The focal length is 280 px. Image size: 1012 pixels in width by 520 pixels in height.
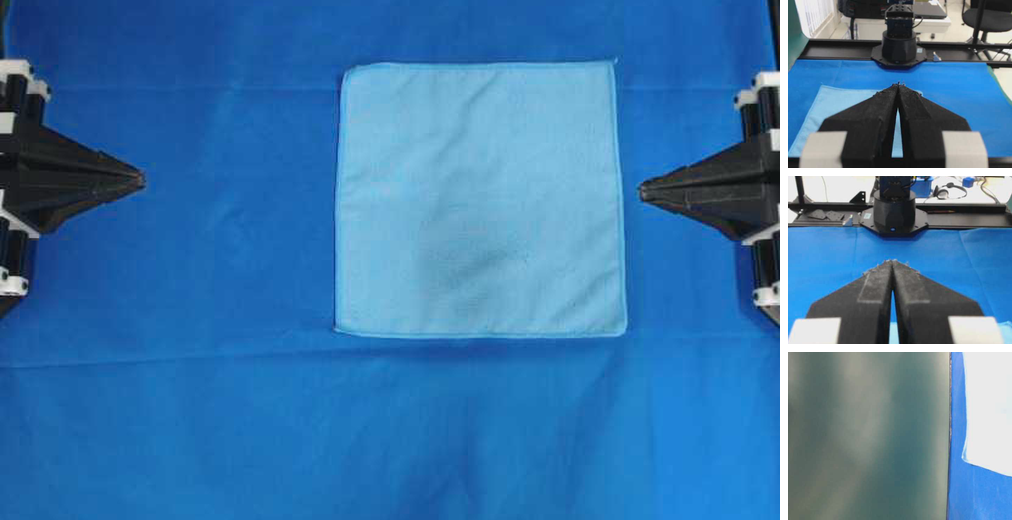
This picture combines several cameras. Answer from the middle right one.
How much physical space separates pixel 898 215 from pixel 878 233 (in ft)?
0.235

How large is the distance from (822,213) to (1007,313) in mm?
601

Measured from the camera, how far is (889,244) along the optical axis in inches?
28.41

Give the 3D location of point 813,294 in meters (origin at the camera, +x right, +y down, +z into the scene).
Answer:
(-0.170, 0.069, 0.540)

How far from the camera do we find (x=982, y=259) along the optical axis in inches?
26.73

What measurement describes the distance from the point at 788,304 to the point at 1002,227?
24.72 inches

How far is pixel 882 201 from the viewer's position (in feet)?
2.319

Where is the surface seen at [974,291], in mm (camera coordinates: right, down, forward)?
(152, 65, 575)

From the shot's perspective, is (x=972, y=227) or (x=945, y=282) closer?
(x=945, y=282)

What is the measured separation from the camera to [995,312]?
529 mm

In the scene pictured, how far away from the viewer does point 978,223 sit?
2.714 ft

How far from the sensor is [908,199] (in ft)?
2.342

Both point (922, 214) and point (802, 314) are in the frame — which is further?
point (922, 214)

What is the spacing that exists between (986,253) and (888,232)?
257mm

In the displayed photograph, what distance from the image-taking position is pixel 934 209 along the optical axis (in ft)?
2.917

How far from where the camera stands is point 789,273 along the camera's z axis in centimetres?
59.6

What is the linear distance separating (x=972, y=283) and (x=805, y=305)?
0.343 m

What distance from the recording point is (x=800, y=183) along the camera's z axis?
851 mm

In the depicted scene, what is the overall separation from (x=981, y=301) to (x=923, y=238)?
268 mm

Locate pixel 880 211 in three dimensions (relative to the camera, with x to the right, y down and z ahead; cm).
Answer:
(-5.0, -12.9, 72.8)

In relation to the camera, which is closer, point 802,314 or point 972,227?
point 802,314
